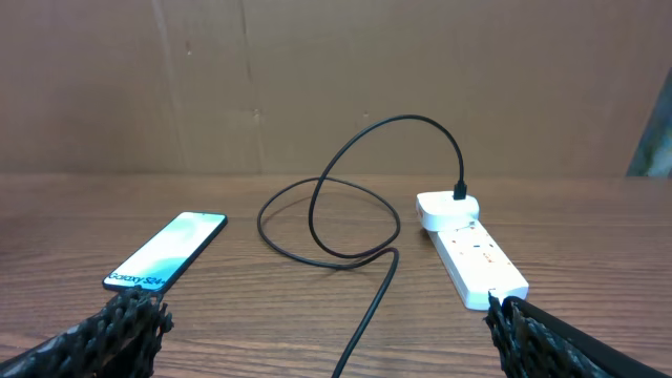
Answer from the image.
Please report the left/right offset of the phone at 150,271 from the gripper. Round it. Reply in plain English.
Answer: Relative to the jaws, the side-to-side position of the phone at 150,271 is 21 cm left.
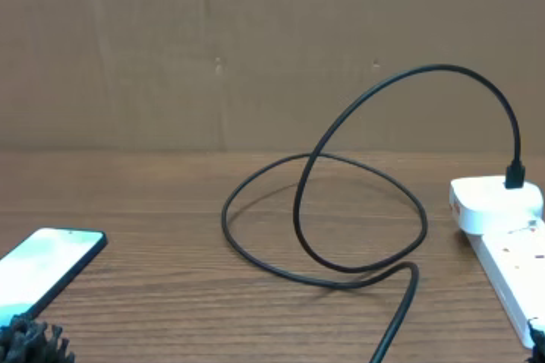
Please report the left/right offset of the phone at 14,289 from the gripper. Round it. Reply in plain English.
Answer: Relative to the jaws, the side-to-side position of the phone at 14,289 is 24 cm left.
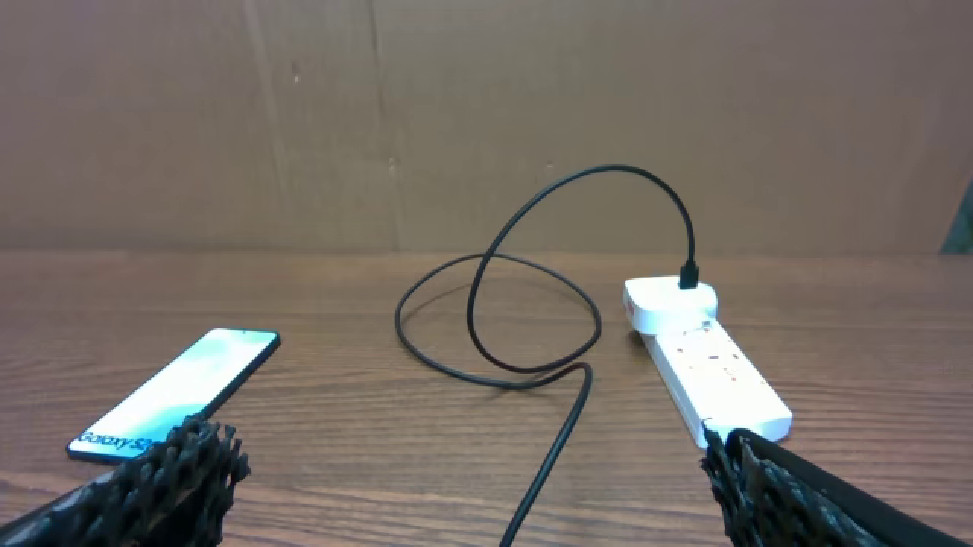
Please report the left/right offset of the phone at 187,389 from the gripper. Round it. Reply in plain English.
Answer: Relative to the jaws, the side-to-side position of the phone at 187,389 is 24 cm left.
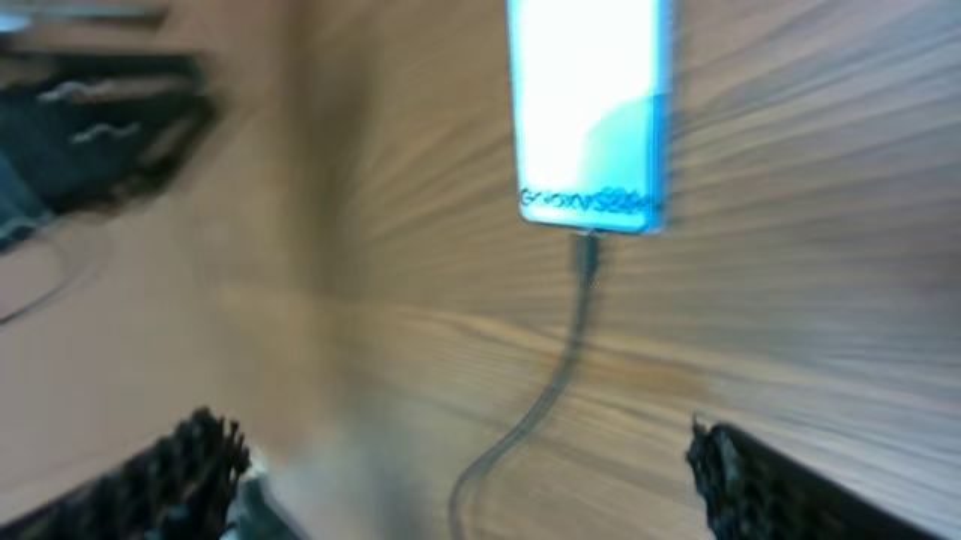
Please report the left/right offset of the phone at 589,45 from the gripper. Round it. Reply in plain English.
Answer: Relative to the jaws, the side-to-side position of the phone at 589,45 is 5 cm right.
